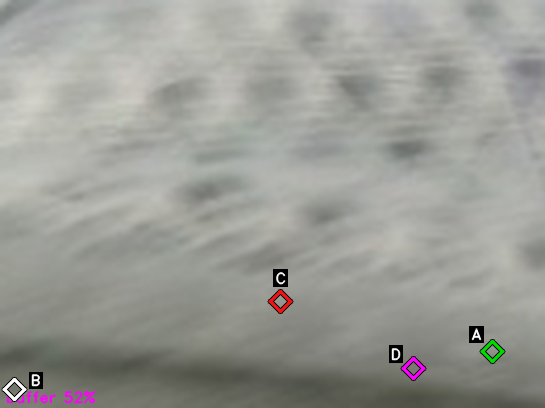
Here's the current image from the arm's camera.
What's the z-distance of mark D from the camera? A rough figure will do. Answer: around 7 centimetres
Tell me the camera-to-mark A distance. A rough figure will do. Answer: around 7 centimetres
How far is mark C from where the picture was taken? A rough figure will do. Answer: around 7 centimetres
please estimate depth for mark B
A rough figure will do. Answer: around 7 centimetres
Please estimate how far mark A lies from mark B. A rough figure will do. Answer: around 4 centimetres
